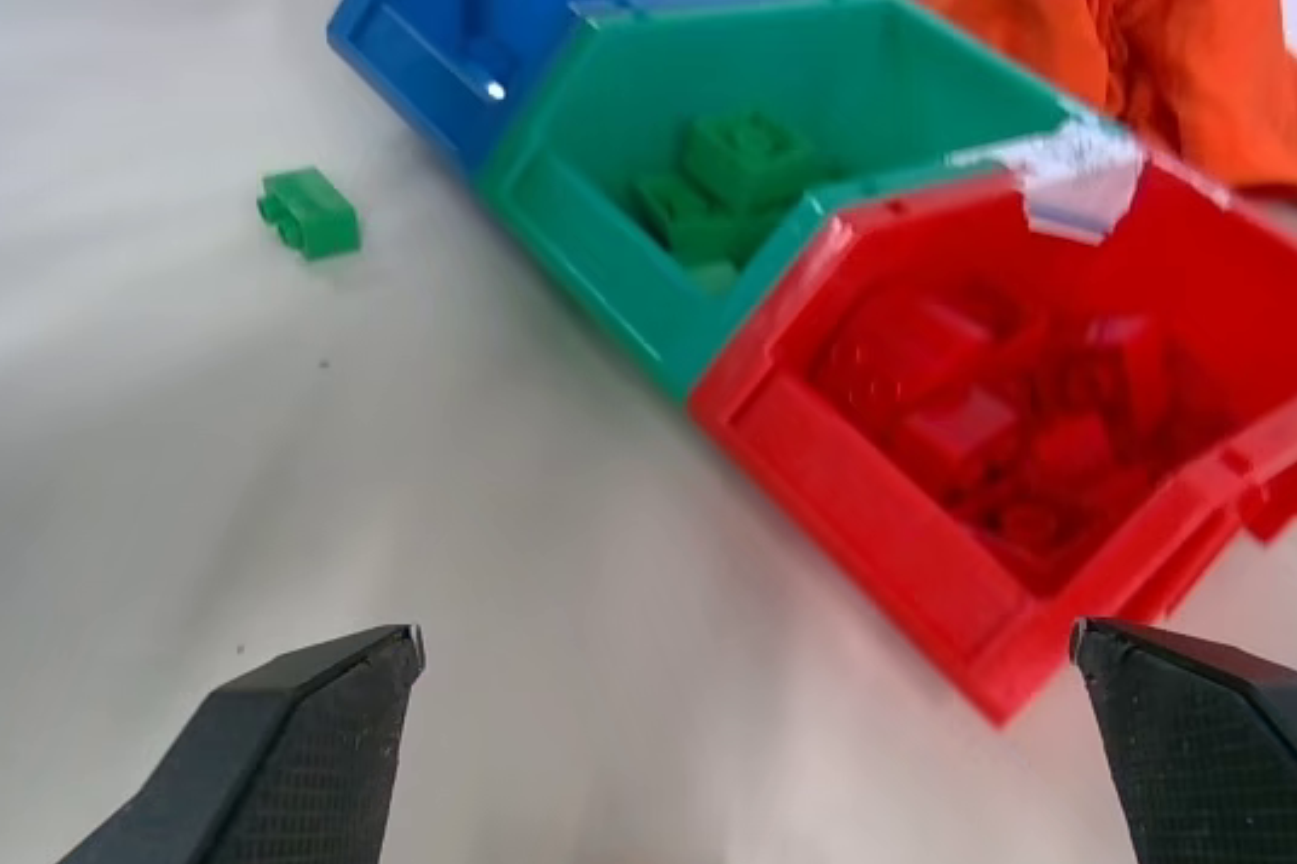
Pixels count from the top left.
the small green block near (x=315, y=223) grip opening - 0.025 meters
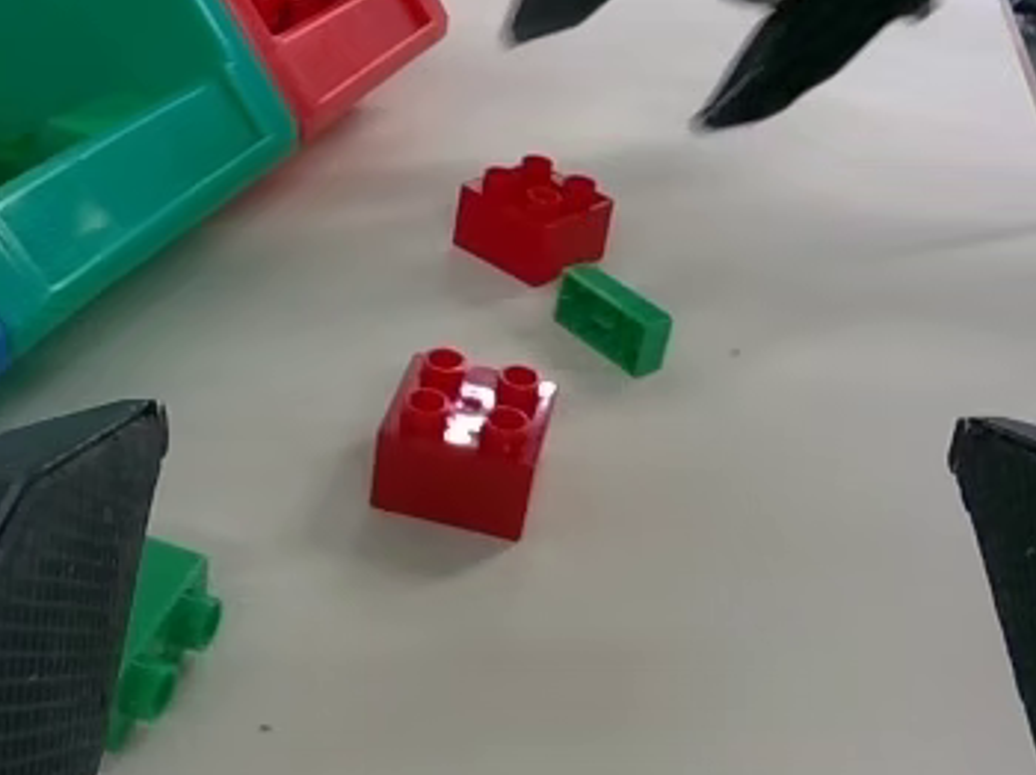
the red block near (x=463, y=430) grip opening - 0.030 meters
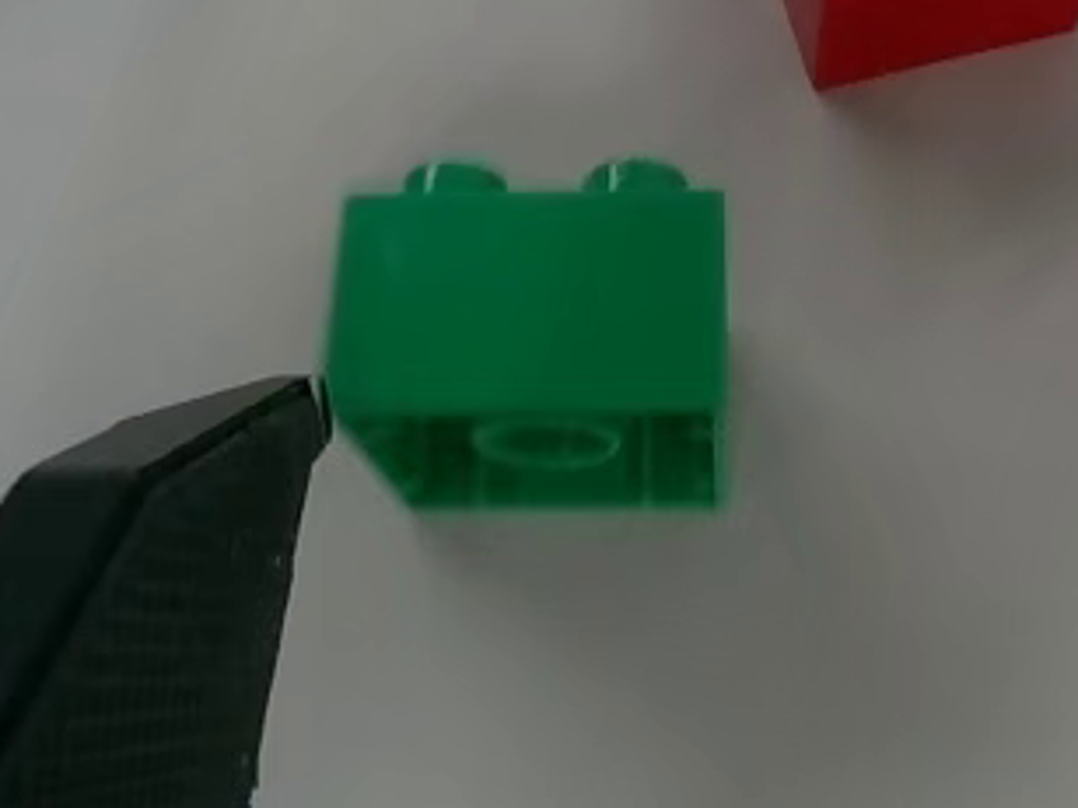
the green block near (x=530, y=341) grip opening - 0.033 meters
